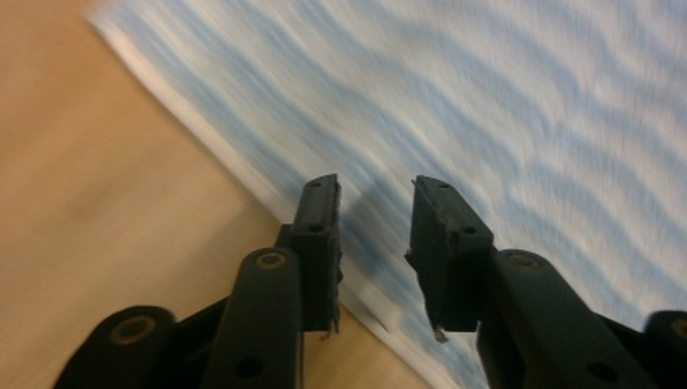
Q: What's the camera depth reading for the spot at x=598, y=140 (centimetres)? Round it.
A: 15 centimetres
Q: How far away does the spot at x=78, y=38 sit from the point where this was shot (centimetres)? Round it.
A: 14 centimetres
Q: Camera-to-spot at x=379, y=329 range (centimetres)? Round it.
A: 13 centimetres
